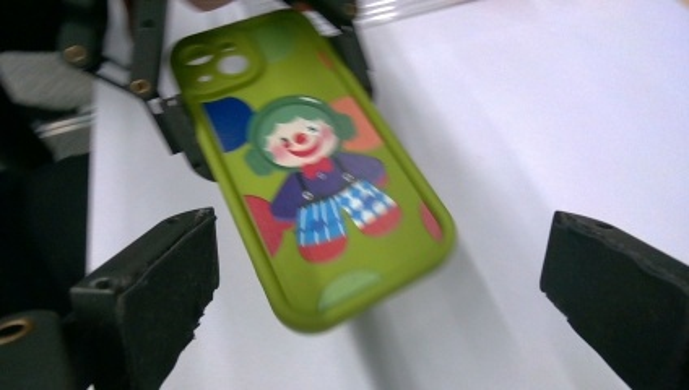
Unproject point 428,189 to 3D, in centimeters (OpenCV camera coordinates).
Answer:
(3.2, -0.2, 13.6)

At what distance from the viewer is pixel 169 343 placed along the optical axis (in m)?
0.065

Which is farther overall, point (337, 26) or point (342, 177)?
point (337, 26)

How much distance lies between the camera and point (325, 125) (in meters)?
0.146

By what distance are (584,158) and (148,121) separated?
0.309m

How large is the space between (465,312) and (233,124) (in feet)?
0.494

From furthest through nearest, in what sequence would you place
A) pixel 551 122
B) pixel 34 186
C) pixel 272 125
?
pixel 34 186, pixel 551 122, pixel 272 125

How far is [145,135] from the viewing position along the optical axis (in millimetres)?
257

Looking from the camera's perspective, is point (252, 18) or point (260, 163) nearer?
point (260, 163)

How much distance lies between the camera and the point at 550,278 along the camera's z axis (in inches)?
3.44

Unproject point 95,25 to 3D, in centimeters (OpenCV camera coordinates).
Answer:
(-9.4, -6.4, 13.2)

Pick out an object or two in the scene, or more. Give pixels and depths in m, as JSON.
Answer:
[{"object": "case", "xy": [309, 171], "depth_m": 0.136}]

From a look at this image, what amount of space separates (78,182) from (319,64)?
0.230 metres

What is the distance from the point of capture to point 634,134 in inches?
9.54

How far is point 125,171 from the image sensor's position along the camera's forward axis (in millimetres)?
242

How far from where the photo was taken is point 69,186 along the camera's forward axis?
27.1cm

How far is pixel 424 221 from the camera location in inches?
5.17

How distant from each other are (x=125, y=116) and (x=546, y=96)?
31.7 cm
